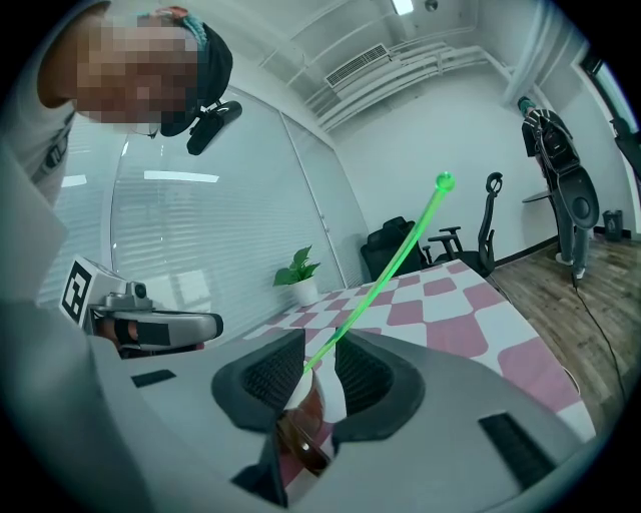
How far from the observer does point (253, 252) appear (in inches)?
22.77

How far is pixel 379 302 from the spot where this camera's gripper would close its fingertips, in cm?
28.9

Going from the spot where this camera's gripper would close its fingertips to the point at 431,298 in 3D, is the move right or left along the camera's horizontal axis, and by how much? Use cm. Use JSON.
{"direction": "right", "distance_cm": 22.5}

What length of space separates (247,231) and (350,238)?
0.964 metres

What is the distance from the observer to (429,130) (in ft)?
4.803

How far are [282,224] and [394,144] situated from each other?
2.107 metres

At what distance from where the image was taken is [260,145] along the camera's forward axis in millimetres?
799

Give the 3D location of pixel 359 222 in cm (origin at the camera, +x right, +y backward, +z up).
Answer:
(44.3, -173.1, 32.3)

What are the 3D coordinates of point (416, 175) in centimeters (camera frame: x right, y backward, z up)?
(126.5, -170.2, 99.5)

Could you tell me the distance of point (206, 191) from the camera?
0.475m

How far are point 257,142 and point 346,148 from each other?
1857 mm

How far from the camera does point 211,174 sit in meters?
0.506

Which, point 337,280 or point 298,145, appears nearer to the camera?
point 337,280

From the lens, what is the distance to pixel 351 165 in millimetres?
2155

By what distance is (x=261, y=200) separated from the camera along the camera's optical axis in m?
0.689

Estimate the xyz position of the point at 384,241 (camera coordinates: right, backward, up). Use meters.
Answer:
(0.560, -1.287, 0.074)

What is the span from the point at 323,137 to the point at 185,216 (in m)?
2.056

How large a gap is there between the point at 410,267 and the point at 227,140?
146.8cm

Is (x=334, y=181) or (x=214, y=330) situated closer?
(x=214, y=330)

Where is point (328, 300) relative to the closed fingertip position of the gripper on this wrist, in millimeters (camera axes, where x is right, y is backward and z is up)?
(30, -407, -122)

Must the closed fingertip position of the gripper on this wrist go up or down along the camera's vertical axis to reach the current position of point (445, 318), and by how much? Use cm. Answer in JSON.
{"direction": "down", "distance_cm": 5.0}

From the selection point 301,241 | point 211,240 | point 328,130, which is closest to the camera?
point 211,240

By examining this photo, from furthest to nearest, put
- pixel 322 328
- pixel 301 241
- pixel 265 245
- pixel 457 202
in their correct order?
1. pixel 457 202
2. pixel 301 241
3. pixel 265 245
4. pixel 322 328

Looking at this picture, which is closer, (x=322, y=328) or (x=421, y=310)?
(x=421, y=310)

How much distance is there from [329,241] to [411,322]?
86.2 cm

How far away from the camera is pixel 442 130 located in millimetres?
1365

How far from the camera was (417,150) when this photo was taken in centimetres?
162.4
